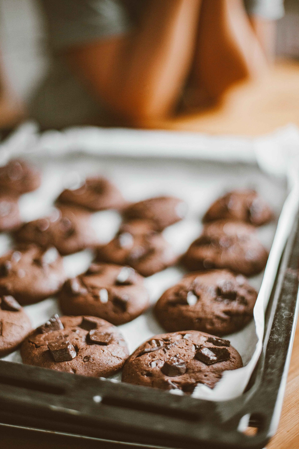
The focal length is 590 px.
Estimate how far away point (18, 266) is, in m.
0.506
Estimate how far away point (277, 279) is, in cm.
43.3
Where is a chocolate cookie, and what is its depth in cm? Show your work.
Location: (181, 361)
Opposite edges: (124, 368), (239, 354)
Span in pixels = √((239 - 124)² + (368 - 354)²) = 116 px
Real span ≈ 7.8 cm
Depth = focal length · real span / span in pixels = 590 · 7.8 / 116 = 39.7 cm
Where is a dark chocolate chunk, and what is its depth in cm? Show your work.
Location: (212, 355)
Opposite edges: (194, 355), (229, 354)
Span in pixels = √((229 - 194)² + (355 - 354)²) = 35 px
Real span ≈ 2.3 cm
Depth = focal length · real span / span in pixels = 590 · 2.3 / 35 = 38.8 cm
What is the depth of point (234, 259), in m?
0.501
